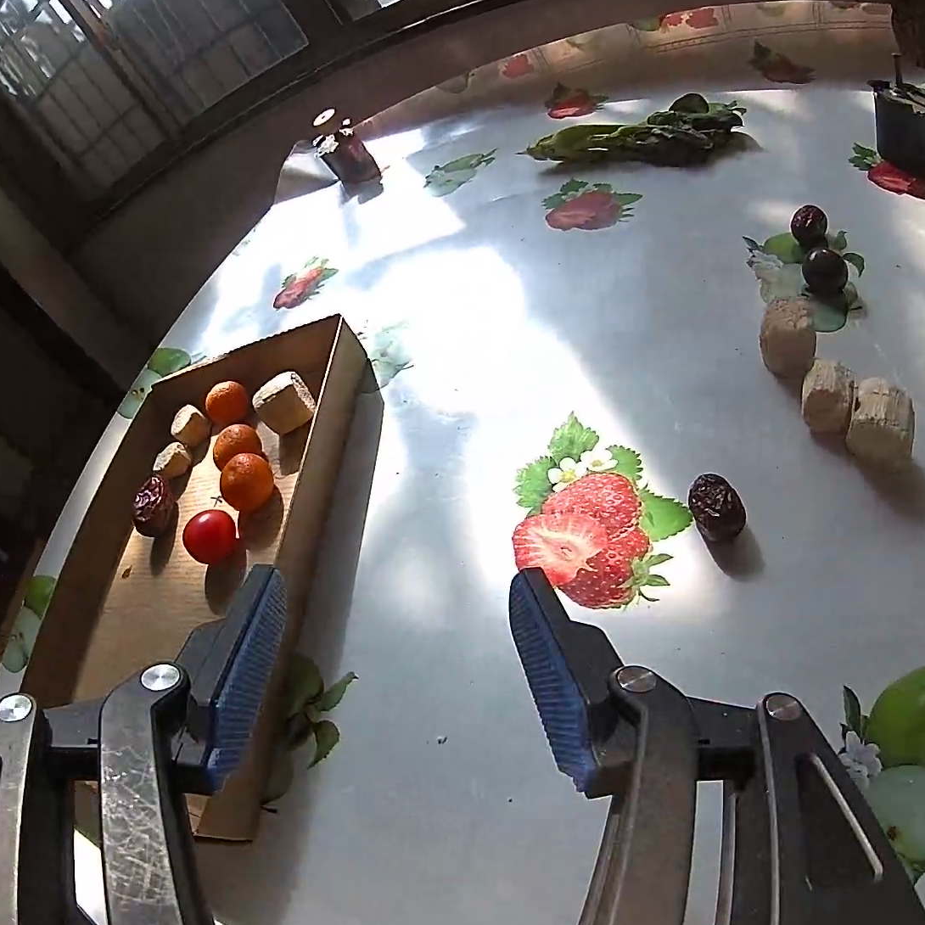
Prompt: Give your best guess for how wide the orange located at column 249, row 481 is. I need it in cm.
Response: 3.1 cm

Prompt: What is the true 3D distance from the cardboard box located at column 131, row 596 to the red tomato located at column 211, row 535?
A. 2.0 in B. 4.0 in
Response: B. 4.0 in

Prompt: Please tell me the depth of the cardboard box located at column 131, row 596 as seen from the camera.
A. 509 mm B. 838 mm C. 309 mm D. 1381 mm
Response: C. 309 mm

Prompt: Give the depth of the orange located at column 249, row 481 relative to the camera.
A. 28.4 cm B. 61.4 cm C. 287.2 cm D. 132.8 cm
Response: A. 28.4 cm

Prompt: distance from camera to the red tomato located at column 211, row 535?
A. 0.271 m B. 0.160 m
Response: A. 0.271 m

